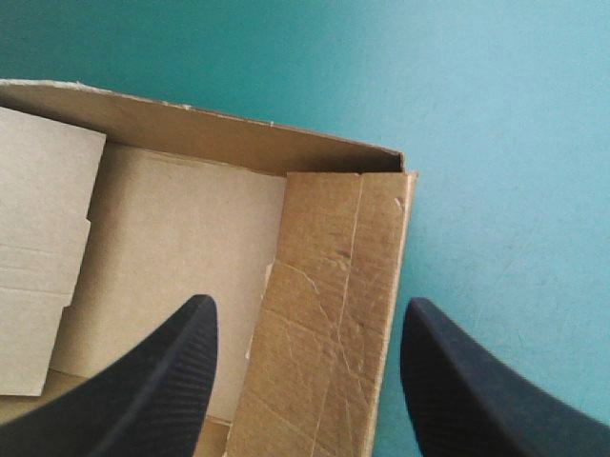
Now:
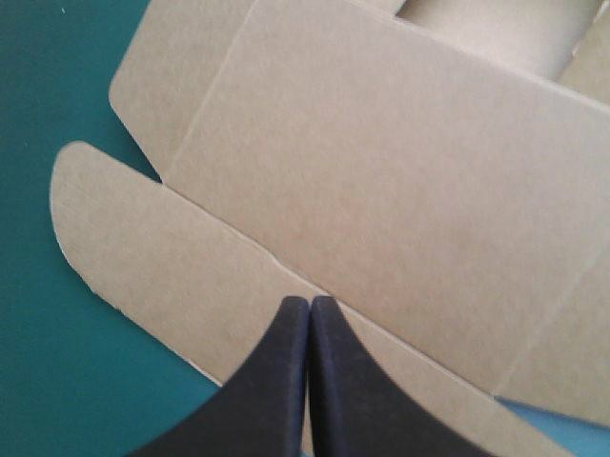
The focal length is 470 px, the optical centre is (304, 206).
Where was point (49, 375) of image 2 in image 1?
out of view
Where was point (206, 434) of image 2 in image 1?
on the gripper
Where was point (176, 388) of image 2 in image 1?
out of view
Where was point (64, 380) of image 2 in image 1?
out of view
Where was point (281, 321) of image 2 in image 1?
on the gripper
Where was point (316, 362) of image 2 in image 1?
on the gripper
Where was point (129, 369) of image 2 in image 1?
out of view
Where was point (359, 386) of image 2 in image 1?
on the gripper
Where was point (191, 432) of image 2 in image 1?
on the gripper
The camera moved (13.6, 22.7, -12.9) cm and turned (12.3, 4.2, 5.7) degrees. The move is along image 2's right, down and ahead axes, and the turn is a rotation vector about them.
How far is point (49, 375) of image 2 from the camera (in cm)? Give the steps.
Same point in image 1: out of view, so can't triangulate
Depth ≈ 35.4 cm
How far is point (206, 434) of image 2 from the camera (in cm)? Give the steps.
Same point in image 1: it moves with the camera, so can't triangulate
Depth ≈ 6.3 cm
